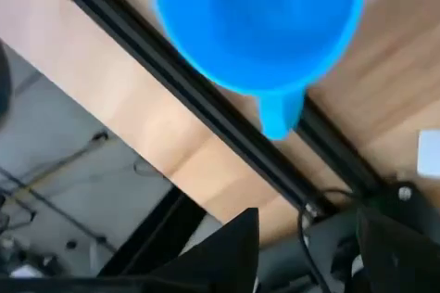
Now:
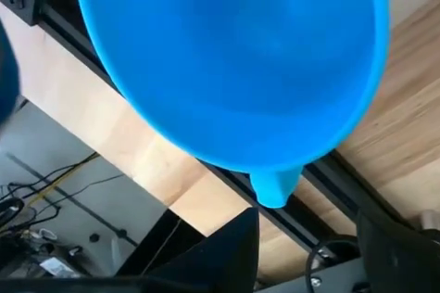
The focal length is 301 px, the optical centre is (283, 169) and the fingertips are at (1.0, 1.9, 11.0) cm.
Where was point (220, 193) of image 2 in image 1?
[219, 159]
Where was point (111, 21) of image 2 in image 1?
out of view
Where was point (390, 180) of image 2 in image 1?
[369, 140]
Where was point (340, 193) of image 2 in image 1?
[330, 151]
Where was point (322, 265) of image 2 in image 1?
[310, 223]
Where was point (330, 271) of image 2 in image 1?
[317, 228]
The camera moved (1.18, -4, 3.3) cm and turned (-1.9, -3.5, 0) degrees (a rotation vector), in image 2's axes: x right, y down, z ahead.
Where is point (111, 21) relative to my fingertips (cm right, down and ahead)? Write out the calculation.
In image 1: out of view, so can't triangulate
Estimated depth ~ 10.0 cm
Right of the camera = (x - centre x) * depth / focal length = (111 - 283) * 10.0 / 301 = -5.7 cm
Down from the camera = (y - centre y) * depth / focal length = (21 - 169) * 10.0 / 301 = -4.9 cm
Offset = (right, down, depth) - fingertips = (-5.7, -4.9, 10.0) - (1.0, 1.9, 11.0) = (-6.7, -6.8, -1.0) cm
Between the fingers? no
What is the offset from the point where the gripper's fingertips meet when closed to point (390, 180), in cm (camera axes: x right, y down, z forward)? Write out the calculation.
In image 1: (369, 140)
Lens distortion: small
Corrected for the turn = (369, 140) rotated by (1.9, 3.5, 0) degrees = (390, 129)
Shift in y = 129 - 180 = -51 px
Pixels from centre = 129 - 169 = -40 px
Depth = (focal length * move down - pixels from centre * move ahead) / shift = (301 * (-4) - (-40) * 3.3) / (-51) = (-1204 - (-132)) / (-51) = -1072 / (-51) = 21.0 cm
Right of the camera = (x - centre x) * depth / focal length = (390 - 283) * 21.0 / 301 = 7.5 cm
Down from the camera = (y - centre y) * depth / focal length = (180 - 169) * 21.0 / 301 = 0.8 cm
Offset = (right, down, depth) - fingertips = (7.5, 0.8, 21.0) - (1.0, 1.9, 11.0) = (6.5, -1.1, 10.0) cm
Between the fingers? no
